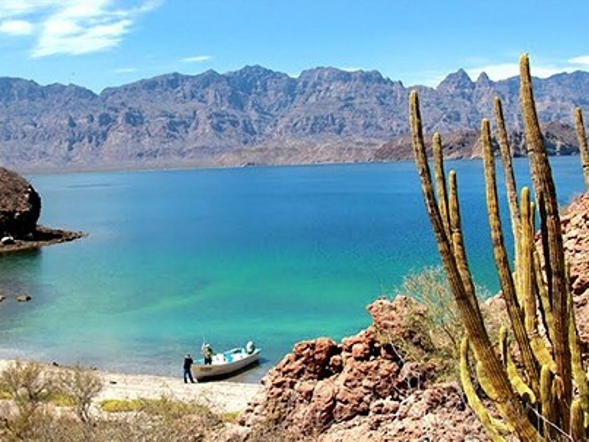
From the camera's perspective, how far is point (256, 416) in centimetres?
1230

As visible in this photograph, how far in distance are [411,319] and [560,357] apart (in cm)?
493

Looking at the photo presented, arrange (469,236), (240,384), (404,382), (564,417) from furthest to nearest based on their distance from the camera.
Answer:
(469,236) → (240,384) → (404,382) → (564,417)

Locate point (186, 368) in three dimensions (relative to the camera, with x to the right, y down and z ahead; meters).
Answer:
(-3.74, 5.08, 26.51)

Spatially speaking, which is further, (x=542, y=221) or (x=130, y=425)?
(x=130, y=425)

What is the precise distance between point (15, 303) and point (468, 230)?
120ft

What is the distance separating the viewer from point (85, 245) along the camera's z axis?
68.8 metres

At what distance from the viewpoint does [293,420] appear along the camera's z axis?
11926mm

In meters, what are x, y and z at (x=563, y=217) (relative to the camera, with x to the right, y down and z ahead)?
(5.25, -0.07, 15.18)

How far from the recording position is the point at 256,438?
38.3 feet

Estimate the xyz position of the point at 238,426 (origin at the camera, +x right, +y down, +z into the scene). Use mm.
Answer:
(-911, 3365, 12580)

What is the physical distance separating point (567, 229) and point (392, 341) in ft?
14.9

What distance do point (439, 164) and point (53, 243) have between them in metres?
64.7

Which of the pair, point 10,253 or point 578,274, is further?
point 10,253

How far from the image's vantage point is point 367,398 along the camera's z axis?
37.7 feet

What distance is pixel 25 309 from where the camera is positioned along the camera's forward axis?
132ft

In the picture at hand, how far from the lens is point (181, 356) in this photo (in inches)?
1202

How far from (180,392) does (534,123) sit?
1825 centimetres

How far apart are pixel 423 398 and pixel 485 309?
324cm

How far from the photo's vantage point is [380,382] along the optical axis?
11574 millimetres

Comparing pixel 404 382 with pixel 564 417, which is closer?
pixel 564 417

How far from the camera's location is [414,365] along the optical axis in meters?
11.8

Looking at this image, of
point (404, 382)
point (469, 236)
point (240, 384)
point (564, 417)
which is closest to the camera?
point (564, 417)
